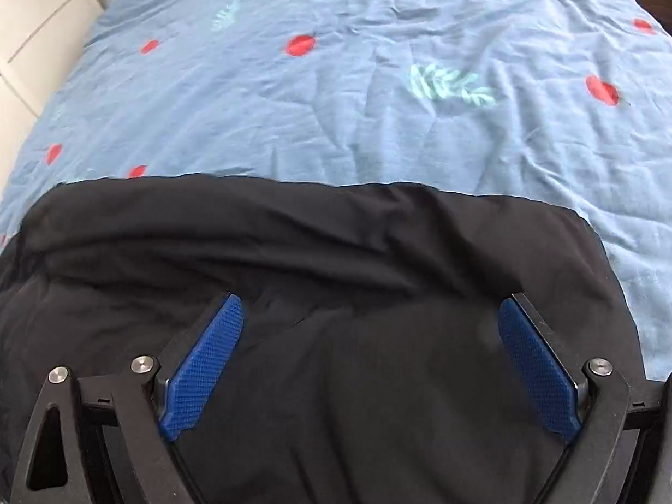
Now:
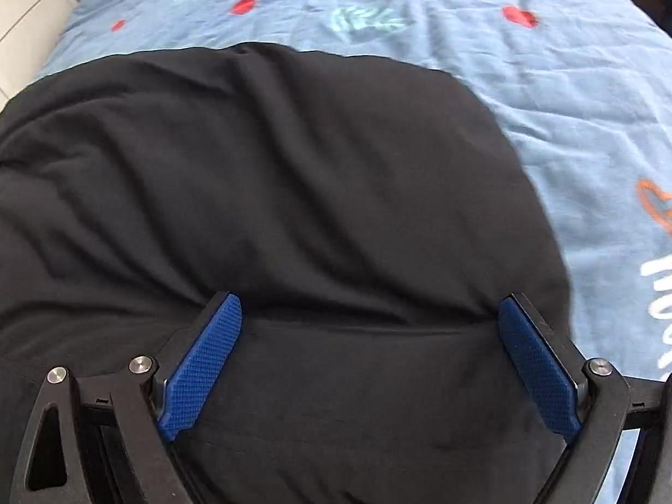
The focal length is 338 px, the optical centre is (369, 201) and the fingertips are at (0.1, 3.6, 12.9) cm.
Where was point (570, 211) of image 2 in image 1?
[647, 325]
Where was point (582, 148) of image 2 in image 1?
[661, 258]
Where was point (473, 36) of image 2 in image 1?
[564, 119]
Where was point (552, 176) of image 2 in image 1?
[637, 292]
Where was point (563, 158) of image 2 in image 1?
[647, 273]
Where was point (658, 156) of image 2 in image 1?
out of view
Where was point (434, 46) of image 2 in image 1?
[528, 131]
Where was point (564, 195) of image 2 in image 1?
[645, 311]
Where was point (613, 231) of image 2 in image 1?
out of view
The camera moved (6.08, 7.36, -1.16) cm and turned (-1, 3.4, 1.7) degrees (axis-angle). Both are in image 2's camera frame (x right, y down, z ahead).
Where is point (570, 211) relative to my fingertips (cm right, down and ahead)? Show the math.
Match in image 1: (647, 325)
Lens distortion: too large to triangulate
Depth by eye: about 19.1 cm
Right of the camera: about 13.0 cm
Down from the camera: about 0.6 cm
Offset = (right, down, depth) - fingertips = (13.0, 0.6, 19.1) - (0.1, 3.6, 12.9) = (12.9, -3.0, 6.2) cm
Between the fingers? no
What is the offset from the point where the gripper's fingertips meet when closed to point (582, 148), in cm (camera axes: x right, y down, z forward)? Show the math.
Match in image 1: (661, 258)
Lens distortion: too large to triangulate
Depth by eye: about 20.9 cm
Right of the camera: about 15.5 cm
Down from the camera: about -3.9 cm
Offset = (right, down, depth) - fingertips = (15.5, -3.9, 20.9) - (0.1, 3.6, 12.9) = (15.4, -7.5, 8.0) cm
Between the fingers? no
